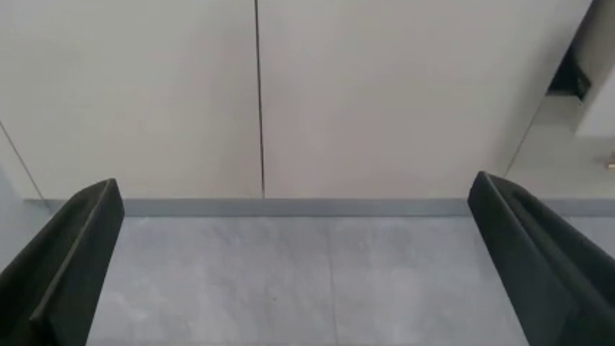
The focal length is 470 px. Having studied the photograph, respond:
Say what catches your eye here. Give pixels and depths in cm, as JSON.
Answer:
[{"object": "floor", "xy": [280, 307], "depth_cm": 88.5}]

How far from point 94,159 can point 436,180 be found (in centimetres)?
62.1

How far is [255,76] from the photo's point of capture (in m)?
0.714

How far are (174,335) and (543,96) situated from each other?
2.407 ft

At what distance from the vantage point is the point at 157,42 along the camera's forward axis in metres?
0.665

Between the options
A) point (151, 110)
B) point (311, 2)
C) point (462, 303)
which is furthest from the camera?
point (462, 303)

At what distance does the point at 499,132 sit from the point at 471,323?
13.68 inches

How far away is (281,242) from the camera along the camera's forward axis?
3.270ft

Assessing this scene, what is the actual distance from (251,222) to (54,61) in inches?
20.17

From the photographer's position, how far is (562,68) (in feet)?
2.445

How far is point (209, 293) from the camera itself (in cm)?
90.2

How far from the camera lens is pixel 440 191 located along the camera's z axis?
917mm

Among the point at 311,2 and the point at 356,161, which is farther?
the point at 356,161

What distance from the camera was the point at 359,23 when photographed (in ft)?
2.170

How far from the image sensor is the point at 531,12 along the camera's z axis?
66.3 cm

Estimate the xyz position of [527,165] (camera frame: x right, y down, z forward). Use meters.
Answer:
(0.384, -0.010, 0.870)

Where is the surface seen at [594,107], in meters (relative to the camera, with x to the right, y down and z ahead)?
(0.386, -0.086, 0.683)

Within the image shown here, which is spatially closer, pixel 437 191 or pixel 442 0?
pixel 442 0
